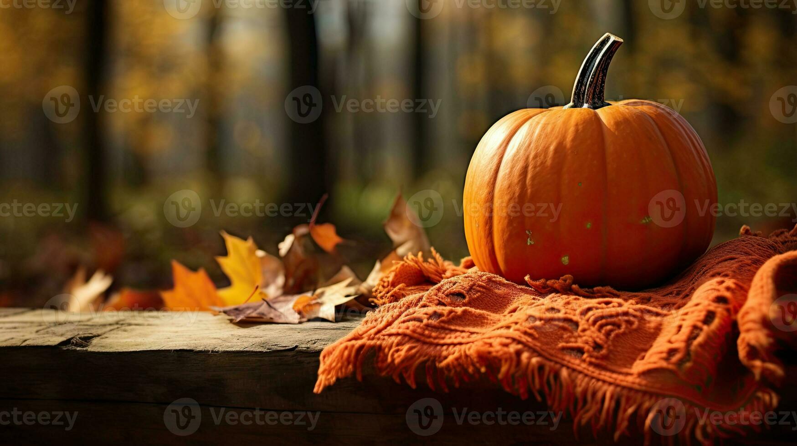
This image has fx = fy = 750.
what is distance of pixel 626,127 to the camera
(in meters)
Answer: 0.656
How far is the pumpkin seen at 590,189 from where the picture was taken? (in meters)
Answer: 0.645
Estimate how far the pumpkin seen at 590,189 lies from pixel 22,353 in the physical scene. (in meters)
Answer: 0.534
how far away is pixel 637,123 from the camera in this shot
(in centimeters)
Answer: 66.0
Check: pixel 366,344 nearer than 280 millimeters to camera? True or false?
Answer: False.
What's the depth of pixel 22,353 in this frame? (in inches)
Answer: 27.2
